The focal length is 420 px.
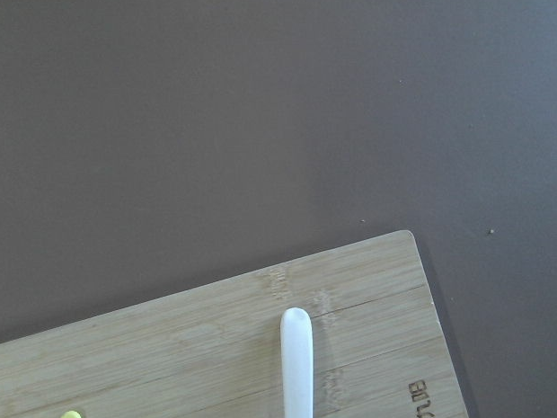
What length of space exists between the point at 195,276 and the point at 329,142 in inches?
4.63

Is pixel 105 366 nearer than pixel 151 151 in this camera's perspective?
Yes

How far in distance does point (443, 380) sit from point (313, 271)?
3.82 inches

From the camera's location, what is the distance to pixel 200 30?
10.61 inches

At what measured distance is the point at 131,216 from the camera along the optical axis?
0.834ft

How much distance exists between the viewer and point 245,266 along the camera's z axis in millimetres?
254

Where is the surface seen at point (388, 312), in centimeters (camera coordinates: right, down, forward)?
(6.3, 5.9, 24.0)

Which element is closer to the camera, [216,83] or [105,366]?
[105,366]

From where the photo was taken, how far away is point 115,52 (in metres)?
0.265

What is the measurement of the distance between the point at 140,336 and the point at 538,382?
241 mm

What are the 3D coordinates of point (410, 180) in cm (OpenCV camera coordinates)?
(8.4, -1.8, 26.6)

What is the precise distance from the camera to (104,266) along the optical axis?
250mm

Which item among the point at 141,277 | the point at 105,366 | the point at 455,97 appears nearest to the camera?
the point at 105,366

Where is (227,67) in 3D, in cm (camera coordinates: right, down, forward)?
(-3.2, -9.0, 26.8)

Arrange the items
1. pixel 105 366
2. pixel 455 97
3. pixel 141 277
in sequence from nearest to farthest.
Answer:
1. pixel 105 366
2. pixel 141 277
3. pixel 455 97

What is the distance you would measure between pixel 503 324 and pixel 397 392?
0.083 metres

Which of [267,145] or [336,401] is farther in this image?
[267,145]

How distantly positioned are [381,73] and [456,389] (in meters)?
0.198

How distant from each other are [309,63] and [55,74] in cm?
16.0

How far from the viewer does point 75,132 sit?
10.16 inches

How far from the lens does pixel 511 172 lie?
0.270m

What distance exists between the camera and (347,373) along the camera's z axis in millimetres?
234

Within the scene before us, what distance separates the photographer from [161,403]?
22.7cm
